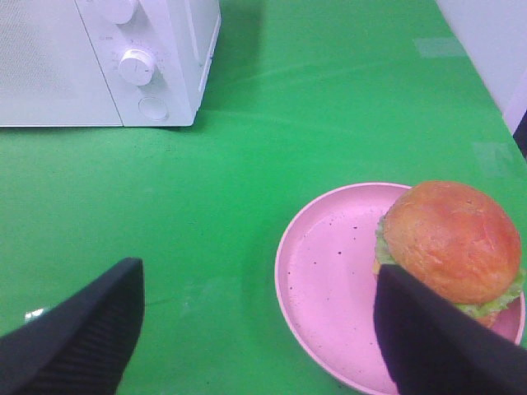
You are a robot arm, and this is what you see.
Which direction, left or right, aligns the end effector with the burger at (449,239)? right
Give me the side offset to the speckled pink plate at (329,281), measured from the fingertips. It's 6.6cm to the right.
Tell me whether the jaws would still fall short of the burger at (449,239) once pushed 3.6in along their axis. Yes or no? Yes
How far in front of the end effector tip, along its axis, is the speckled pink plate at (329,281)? 22.4cm.
